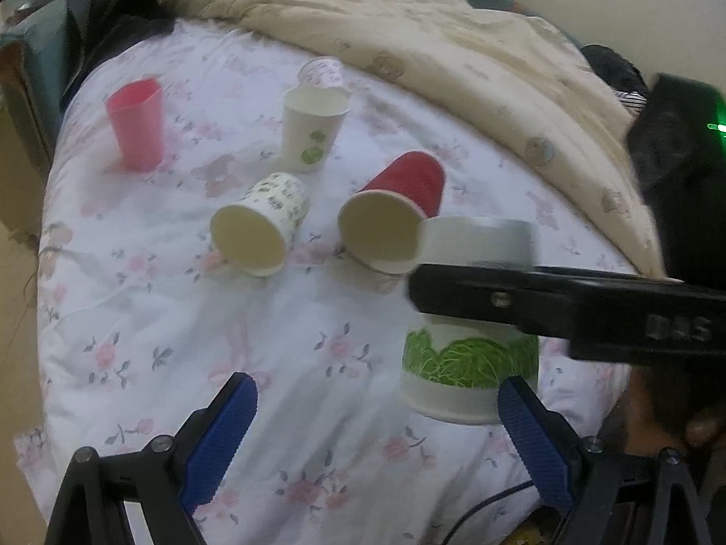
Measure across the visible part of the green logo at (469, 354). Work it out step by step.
Real span ≈ 2.0 cm
Edges: (468, 387), (471, 337)
Apparent span = √((471 − 468)² + (387 − 337)²) = 50 px
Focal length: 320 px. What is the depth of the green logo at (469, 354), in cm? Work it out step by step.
Depth = focal length × real span / apparent span = 320 × 2.0 / 50 = 12.8 cm
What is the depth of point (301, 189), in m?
0.257
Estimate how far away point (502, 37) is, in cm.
60.6
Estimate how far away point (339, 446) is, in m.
0.212
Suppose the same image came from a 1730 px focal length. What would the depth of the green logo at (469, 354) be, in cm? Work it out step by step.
Depth = focal length × real span / apparent span = 1730 × 2.0 / 50 = 69.2 cm
